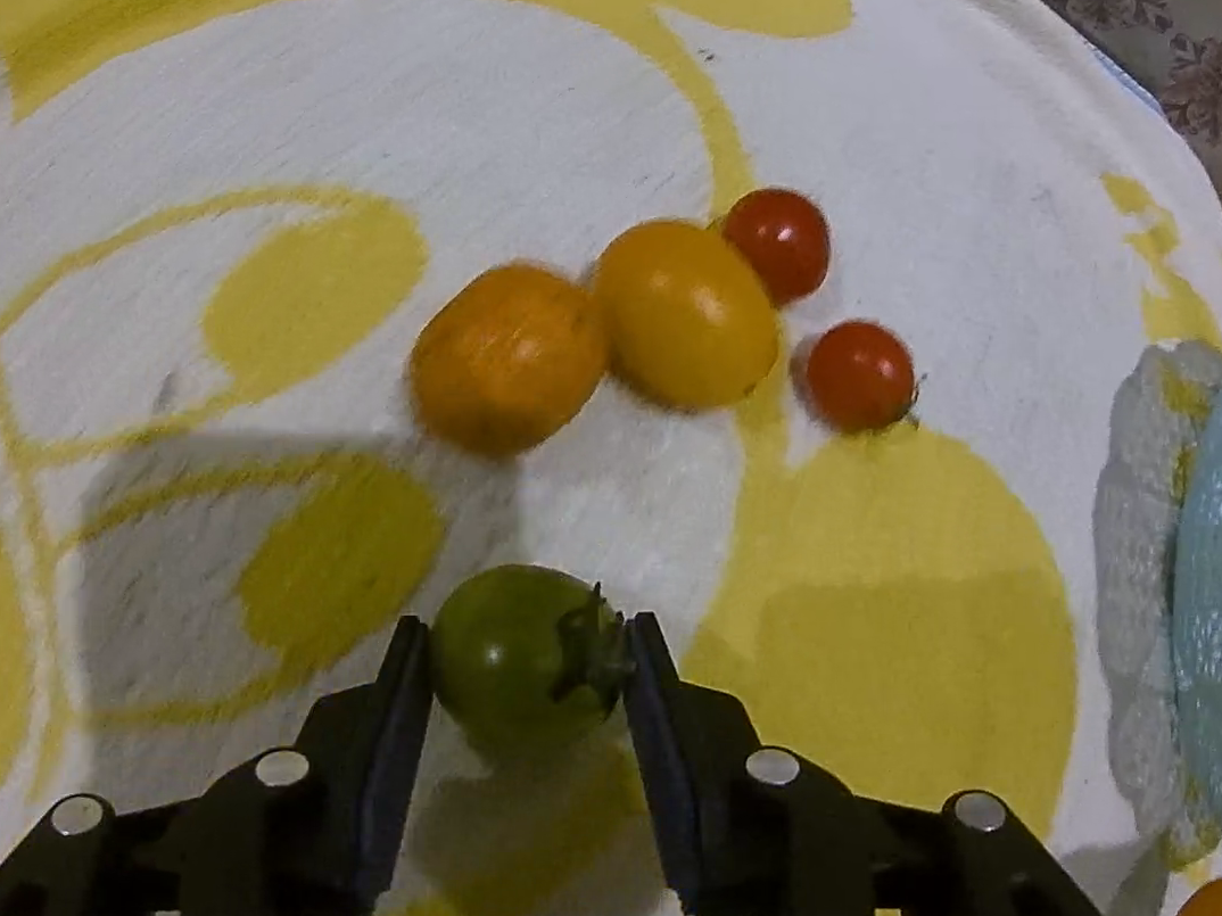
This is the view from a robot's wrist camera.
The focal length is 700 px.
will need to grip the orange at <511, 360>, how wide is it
3.9 cm

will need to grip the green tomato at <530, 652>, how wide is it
3.1 cm

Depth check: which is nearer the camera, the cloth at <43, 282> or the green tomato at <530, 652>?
the green tomato

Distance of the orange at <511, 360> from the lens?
12.2 cm

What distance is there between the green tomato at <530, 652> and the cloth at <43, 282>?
14.3 cm

